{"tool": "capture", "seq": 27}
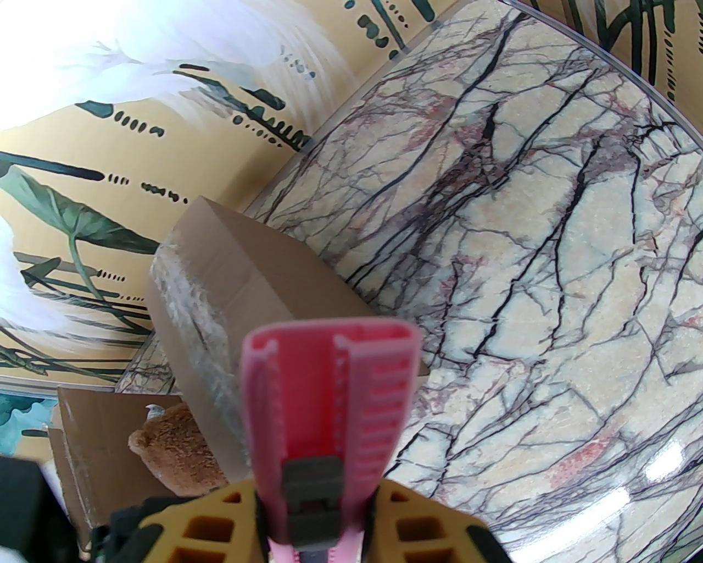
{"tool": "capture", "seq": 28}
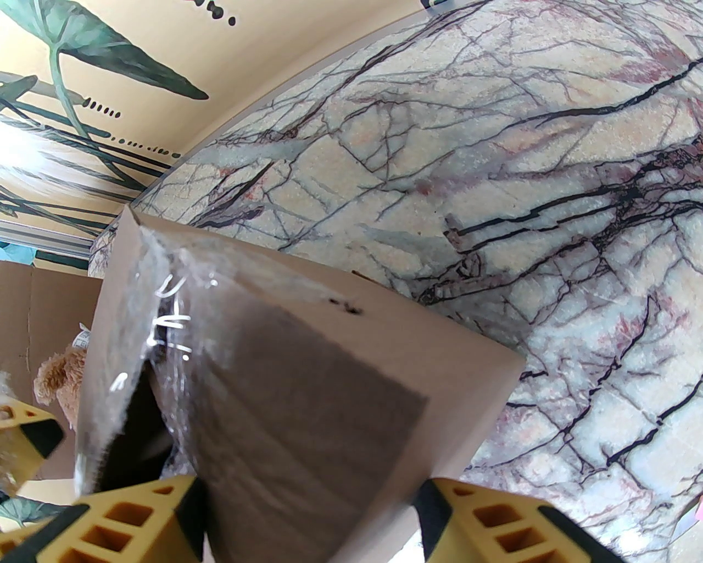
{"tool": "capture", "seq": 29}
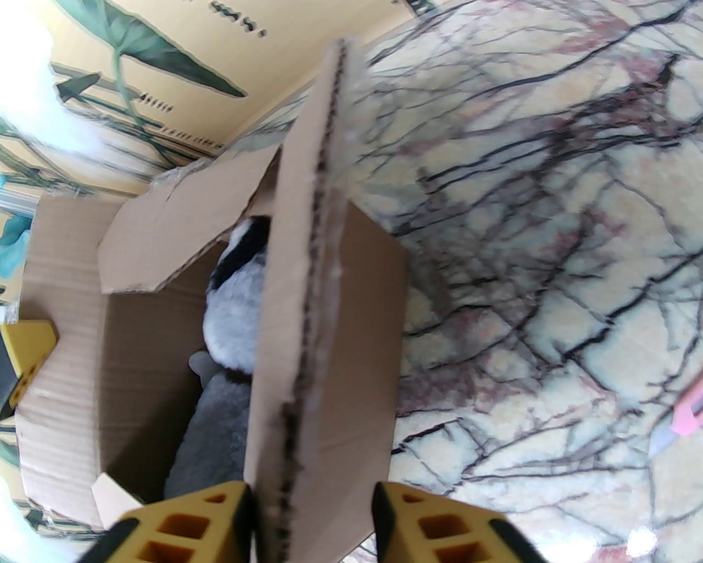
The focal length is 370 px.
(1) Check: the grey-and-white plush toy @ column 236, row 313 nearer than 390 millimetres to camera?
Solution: yes
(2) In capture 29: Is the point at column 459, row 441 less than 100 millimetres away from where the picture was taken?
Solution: no
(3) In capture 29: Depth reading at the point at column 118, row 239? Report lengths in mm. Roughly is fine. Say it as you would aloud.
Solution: one hundred eighty-four millimetres
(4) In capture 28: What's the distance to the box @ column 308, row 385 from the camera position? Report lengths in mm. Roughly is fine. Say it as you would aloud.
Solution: sixty-one millimetres
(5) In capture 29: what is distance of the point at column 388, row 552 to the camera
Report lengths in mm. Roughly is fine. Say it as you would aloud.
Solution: sixty-eight millimetres
